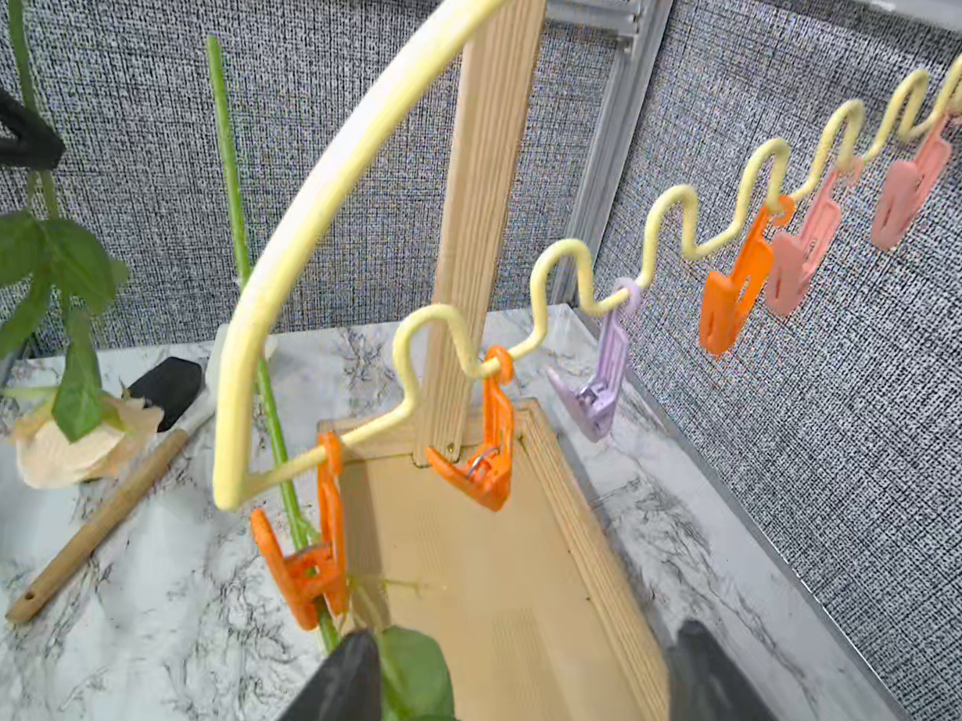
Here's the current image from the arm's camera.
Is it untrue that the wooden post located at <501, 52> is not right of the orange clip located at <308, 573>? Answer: yes
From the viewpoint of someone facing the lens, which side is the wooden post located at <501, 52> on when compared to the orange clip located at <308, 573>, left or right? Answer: left
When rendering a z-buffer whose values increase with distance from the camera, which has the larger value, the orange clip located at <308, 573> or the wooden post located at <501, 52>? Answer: the wooden post
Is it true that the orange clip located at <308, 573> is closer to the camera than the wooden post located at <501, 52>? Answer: yes
